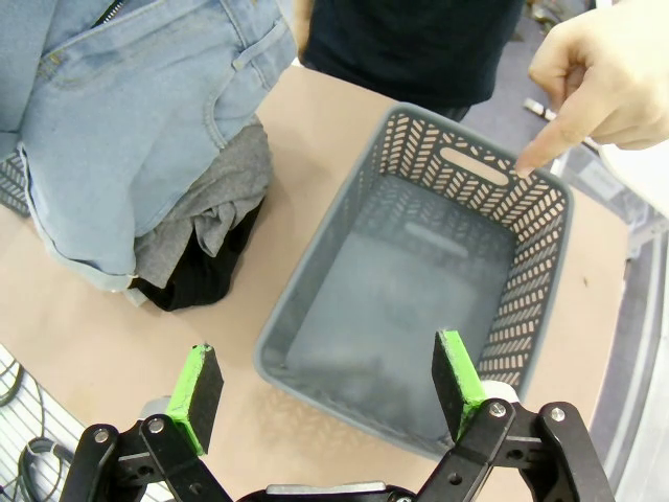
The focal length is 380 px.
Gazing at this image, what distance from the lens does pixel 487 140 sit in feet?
1.19

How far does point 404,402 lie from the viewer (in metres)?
0.39

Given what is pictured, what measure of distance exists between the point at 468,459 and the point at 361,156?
0.31 m

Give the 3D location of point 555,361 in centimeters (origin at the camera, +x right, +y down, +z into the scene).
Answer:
(27.7, 12.4, 41.3)

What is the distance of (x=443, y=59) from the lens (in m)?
0.54

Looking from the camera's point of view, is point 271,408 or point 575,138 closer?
point 575,138

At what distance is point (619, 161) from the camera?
0.54 m

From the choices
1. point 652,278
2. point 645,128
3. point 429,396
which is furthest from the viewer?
point 652,278

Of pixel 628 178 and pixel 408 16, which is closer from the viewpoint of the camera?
pixel 408 16

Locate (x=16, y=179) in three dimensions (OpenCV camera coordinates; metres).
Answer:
(-0.452, -0.118, 0.393)

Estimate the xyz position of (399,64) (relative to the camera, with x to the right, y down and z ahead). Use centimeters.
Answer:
(10.6, -32.7, 56.5)

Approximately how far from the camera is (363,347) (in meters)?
0.41

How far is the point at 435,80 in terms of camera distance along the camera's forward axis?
0.58 metres

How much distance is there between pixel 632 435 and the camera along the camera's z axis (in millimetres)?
1110

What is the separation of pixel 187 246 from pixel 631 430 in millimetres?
1737

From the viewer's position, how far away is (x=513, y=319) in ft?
1.20

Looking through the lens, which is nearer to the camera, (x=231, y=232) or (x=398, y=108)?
(x=398, y=108)

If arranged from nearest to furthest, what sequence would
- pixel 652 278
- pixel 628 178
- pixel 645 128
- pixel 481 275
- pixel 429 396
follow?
1. pixel 645 128
2. pixel 429 396
3. pixel 481 275
4. pixel 628 178
5. pixel 652 278

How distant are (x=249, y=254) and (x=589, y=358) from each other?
45.9 cm

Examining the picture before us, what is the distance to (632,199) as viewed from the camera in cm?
143.9

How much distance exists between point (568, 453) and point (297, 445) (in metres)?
0.35

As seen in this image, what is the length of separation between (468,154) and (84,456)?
41.1 centimetres

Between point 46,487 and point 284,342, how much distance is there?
570 mm
